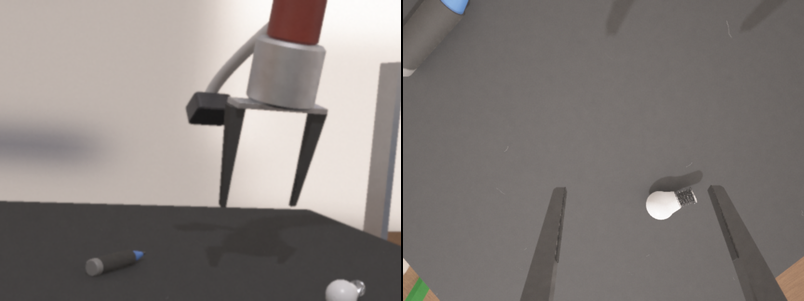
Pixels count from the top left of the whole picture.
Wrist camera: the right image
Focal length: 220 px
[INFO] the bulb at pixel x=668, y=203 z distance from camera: 216 mm.
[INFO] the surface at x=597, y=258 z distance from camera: 322 mm.
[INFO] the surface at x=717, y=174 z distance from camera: 222 mm.
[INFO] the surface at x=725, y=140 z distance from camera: 197 mm.
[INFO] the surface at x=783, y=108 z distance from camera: 178 mm.
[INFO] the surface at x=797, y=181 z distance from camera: 228 mm.
